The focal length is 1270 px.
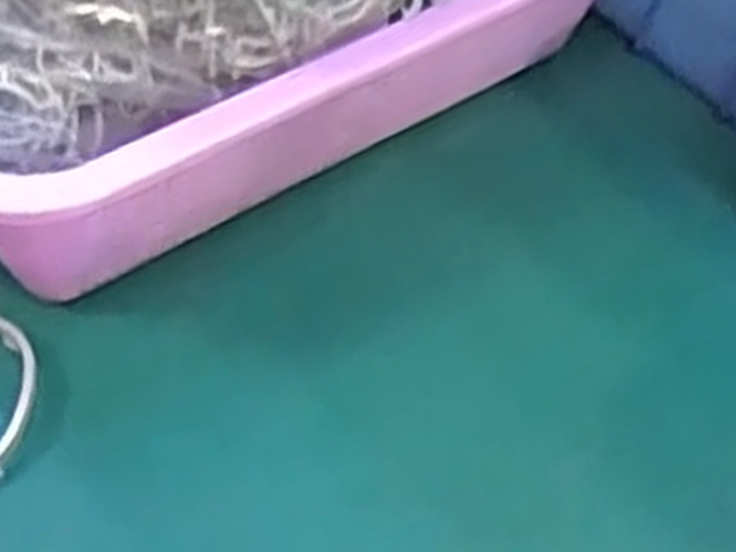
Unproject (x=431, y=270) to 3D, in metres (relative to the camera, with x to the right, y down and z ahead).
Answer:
(0.021, -0.002, 0.425)

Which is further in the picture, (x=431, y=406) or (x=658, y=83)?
(x=658, y=83)

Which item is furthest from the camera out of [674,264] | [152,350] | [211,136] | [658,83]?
[658,83]

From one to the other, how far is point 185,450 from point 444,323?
94 mm

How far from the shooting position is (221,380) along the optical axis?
392 mm

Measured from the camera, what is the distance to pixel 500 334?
16.31 inches

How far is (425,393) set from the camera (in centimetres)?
39.7

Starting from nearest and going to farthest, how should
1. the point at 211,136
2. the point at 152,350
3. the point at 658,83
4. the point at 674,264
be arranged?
the point at 211,136
the point at 152,350
the point at 674,264
the point at 658,83

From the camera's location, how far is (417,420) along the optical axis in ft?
1.285

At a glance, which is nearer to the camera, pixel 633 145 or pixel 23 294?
pixel 23 294

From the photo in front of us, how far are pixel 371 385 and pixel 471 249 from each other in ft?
0.219

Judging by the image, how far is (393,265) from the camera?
424 millimetres

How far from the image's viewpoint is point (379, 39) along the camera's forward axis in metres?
0.390

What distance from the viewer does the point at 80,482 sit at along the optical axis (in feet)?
1.210

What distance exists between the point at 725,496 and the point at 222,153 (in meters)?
0.183

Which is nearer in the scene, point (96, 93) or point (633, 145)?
point (96, 93)

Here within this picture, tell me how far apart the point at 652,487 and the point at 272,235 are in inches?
5.89

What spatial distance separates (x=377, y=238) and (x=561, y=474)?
0.337 feet

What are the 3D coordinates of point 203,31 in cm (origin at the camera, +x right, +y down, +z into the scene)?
(-4.6, -6.9, 36.5)

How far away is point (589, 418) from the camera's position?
0.400 m

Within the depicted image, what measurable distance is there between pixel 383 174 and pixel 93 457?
0.149 m

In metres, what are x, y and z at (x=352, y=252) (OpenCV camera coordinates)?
(-0.005, -0.008, 0.426)

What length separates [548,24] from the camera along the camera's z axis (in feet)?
1.530
